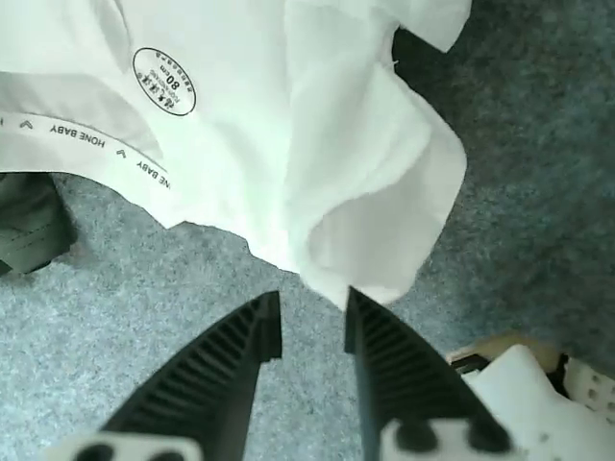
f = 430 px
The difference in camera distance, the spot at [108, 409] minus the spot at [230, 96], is three inches.
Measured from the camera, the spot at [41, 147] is nine inches away.
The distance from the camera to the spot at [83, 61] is eight inches.
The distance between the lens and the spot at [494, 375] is eight inches.
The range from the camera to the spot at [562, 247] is eight inches.
